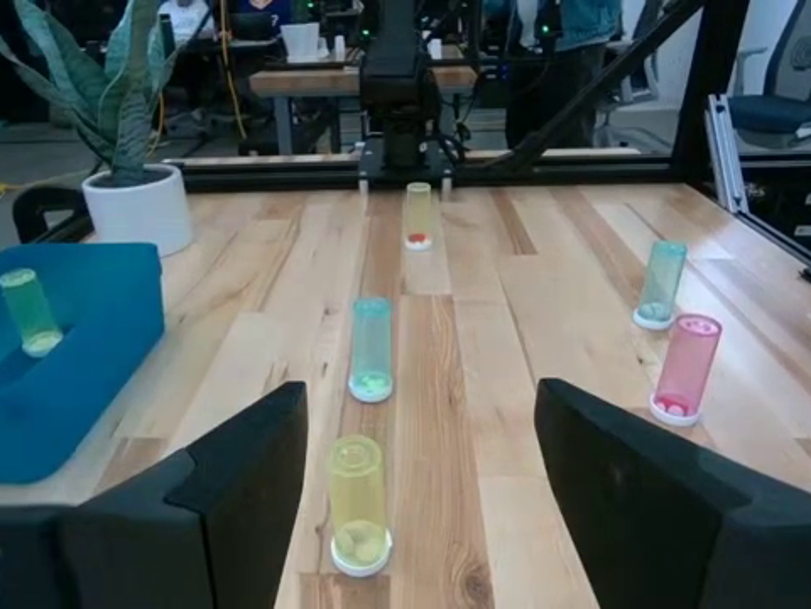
> In the horizontal range covered by the pink bottle located at x=698, y=330 and the pale yellow bottle located at x=357, y=488, is the pink bottle located at x=698, y=330 at the left or right end?
A) right
B) left
A
> After turning this image a quarter turn clockwise, is the pink bottle located at x=698, y=330 above or below the pale yellow bottle located at x=357, y=488?
A) above
B) below
B
